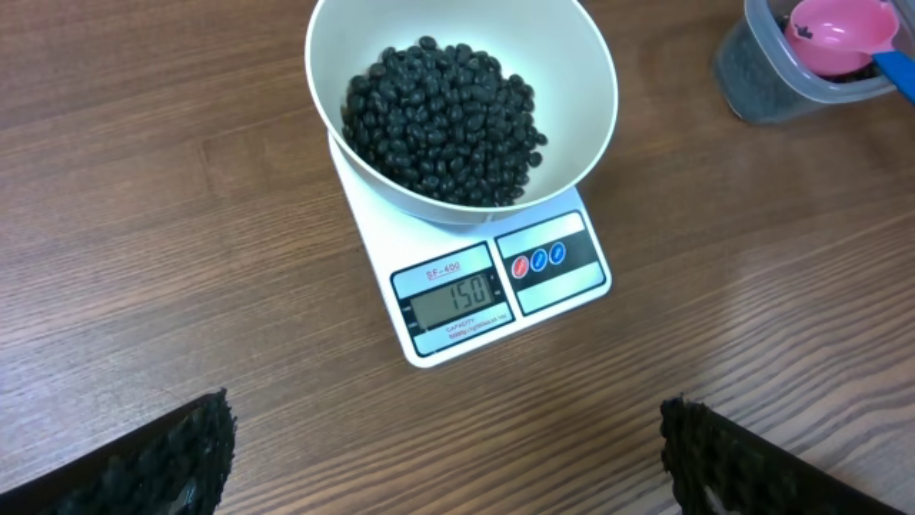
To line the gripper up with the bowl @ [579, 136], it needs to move 2.8in right.
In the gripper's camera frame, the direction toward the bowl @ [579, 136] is up.
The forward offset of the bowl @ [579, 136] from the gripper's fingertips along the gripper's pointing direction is 8.3in.
